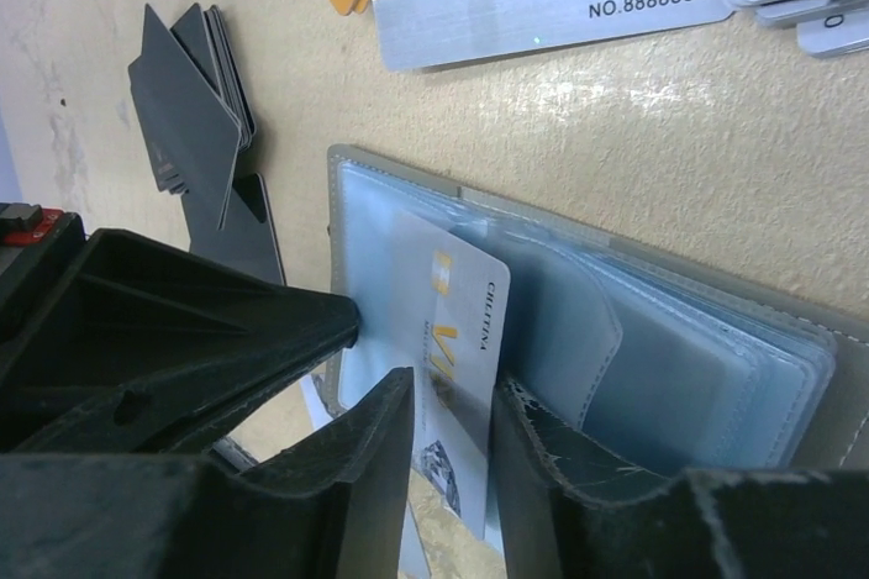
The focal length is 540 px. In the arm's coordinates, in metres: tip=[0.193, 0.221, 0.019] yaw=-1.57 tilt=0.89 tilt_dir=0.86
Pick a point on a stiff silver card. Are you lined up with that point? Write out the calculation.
Stiff silver card: pixel (467, 295)
Where the gripper would land, going straight down: (449, 385)
Error right in the image ≈ 0.008 m
Error up in the image ≈ 0.028 m
Image right, in the arm's axes = (cos(yaw), sin(yaw)) = (cos(-1.57), sin(-1.57)) = (0.001, -1.000)
Image up, in the arm's axes = (-sin(yaw), cos(yaw)) = (1.000, 0.001)
Move = error right × image right + error up × image up = 0.008 × (0.001, -1.000) + 0.028 × (1.000, 0.001) = (0.028, -0.008) m
Goal = tip + move = (0.193, 0.221) + (0.028, -0.008) = (0.221, 0.213) m
Length of the move = √(0.028² + (-0.008)²) = 0.029 m
Lined up (within 0.02 m)? 0.029 ≥ 0.02, so no
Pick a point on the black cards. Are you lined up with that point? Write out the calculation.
Black cards: pixel (189, 110)
Where the gripper would land, going straight down: (449, 385)
Error right in the image ≈ -0.147 m
Error up in the image ≈ 0.076 m
Image right, in the arm's axes = (cos(yaw), sin(yaw)) = (cos(-1.57), sin(-1.57)) = (0.001, -1.000)
Image up, in the arm's axes = (-sin(yaw), cos(yaw)) = (1.000, 0.001)
Move = error right × image right + error up × image up = -0.147 × (0.001, -1.000) + 0.076 × (1.000, 0.001) = (0.076, 0.147) m
Goal = tip + move = (0.193, 0.221) + (0.076, 0.147) = (0.269, 0.368) m
Length of the move = √(0.076² + 0.147²) = 0.165 m
Lined up (within 0.02 m)? 0.165 ≥ 0.02, so no
